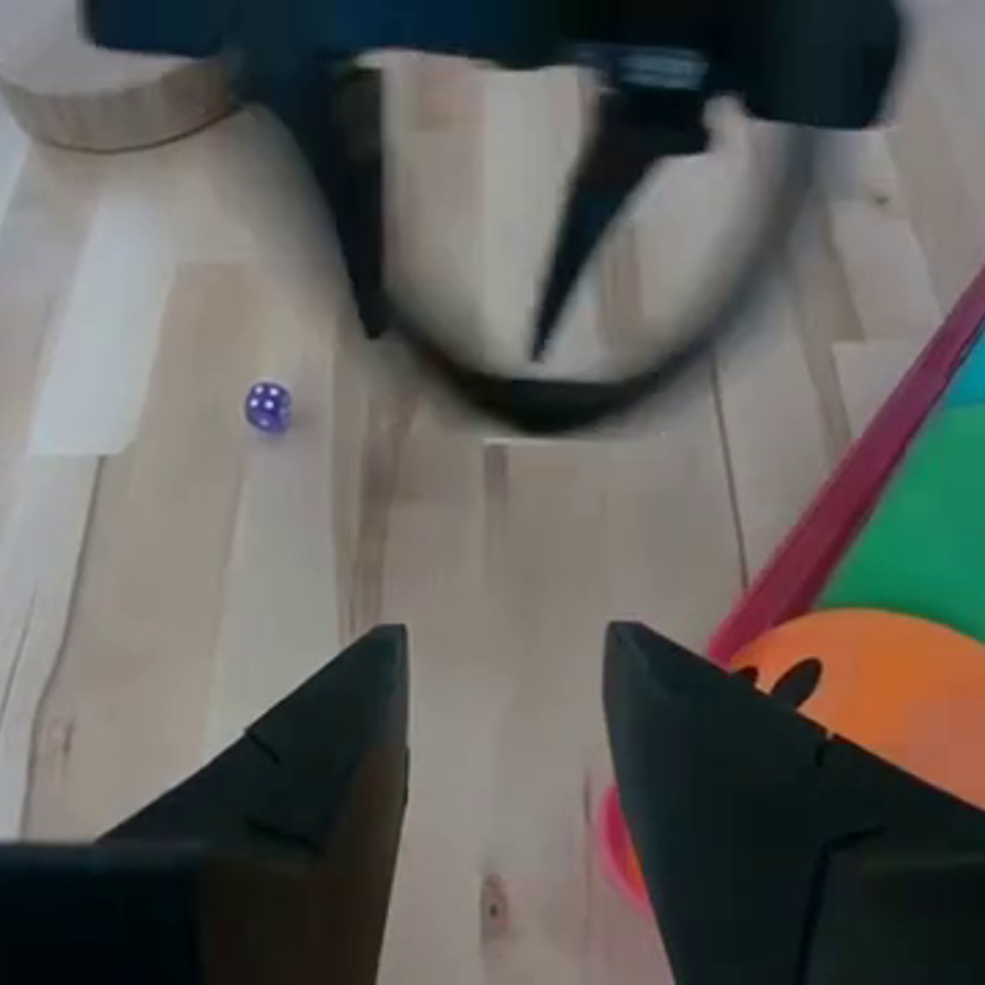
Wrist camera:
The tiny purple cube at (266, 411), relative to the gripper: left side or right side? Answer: Relative to the gripper, the tiny purple cube at (266, 411) is on the left.
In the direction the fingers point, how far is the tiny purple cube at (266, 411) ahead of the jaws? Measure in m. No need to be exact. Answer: The forward distance from the fingertips along the tool axis to the tiny purple cube at (266, 411) is 0.22 m.
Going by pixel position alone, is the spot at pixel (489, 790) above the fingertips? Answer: No.
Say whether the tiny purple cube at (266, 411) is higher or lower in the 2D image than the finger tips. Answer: The tiny purple cube at (266, 411) is higher in the 2D image.
